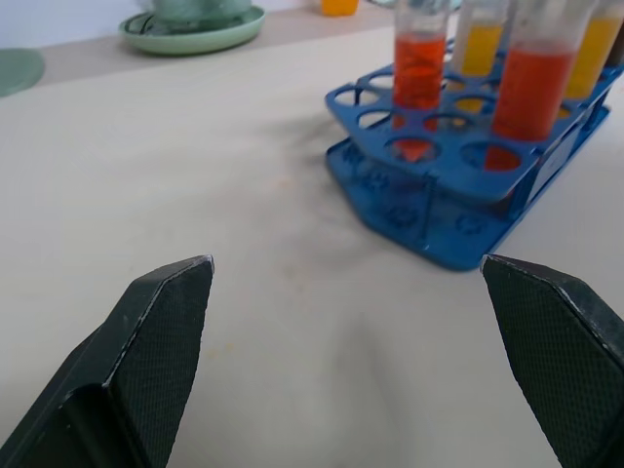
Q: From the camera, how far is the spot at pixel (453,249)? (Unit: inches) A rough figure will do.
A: 8 in.
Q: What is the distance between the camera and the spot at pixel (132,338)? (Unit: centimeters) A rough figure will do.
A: 6 cm.
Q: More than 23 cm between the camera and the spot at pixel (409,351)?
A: No.
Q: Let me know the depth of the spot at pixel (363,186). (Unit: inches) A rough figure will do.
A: 9 in.
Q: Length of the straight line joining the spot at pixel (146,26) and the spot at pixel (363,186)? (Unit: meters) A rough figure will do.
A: 0.44 m.
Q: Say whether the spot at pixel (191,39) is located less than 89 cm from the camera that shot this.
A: Yes.
